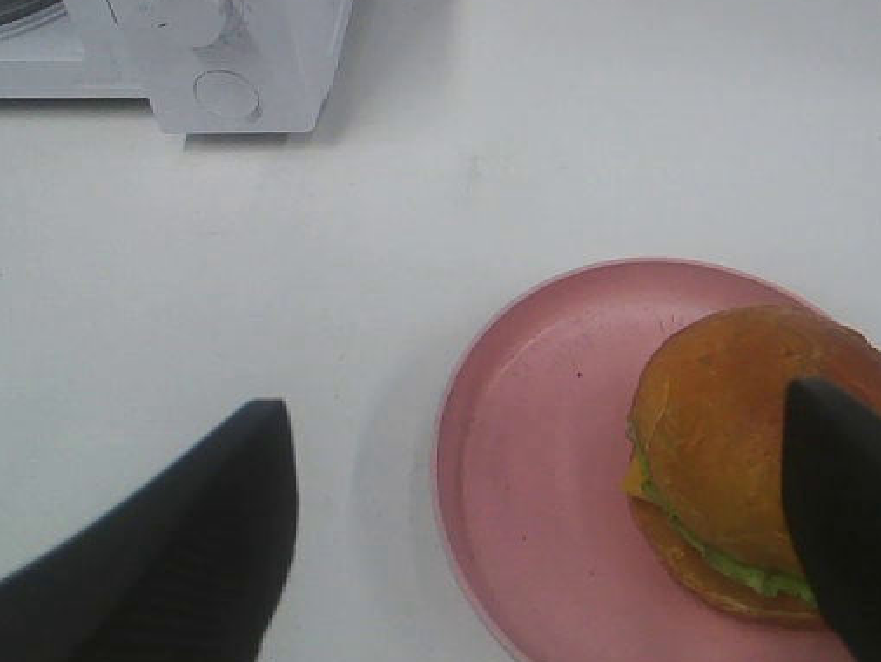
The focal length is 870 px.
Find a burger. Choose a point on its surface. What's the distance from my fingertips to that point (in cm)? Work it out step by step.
Where the fingertips would meet: at (563, 514), depth ≈ 11.6 cm
Burger: at (719, 425), depth ≈ 29.6 cm
Ahead = object depth − fingertip depth = 29.6 − 11.6 = 18.0 cm
Right of the fingertips ≈ 6.1 cm
Down from the fingertips ≈ 3.1 cm
Distance = √(ahead² + right² + down²) = √(18.0² + 6.1² + 3.1²) = 19.3 cm
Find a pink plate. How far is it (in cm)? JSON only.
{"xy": [528, 479], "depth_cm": 38.2}
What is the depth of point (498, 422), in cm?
40.0
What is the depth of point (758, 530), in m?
0.285
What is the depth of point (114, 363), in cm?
42.9
